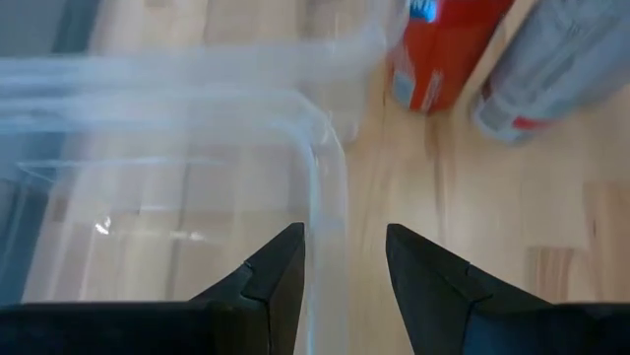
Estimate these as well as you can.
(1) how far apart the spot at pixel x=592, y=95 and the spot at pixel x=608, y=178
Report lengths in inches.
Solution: 3.9 inches
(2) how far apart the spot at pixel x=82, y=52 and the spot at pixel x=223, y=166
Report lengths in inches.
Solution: 8.3 inches
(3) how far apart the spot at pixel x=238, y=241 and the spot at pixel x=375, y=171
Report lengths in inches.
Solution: 4.9 inches
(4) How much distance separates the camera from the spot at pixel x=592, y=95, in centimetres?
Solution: 17.1 centimetres
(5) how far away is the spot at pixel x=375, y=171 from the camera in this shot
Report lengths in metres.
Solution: 0.257 metres
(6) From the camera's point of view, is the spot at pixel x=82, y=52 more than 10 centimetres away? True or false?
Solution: true
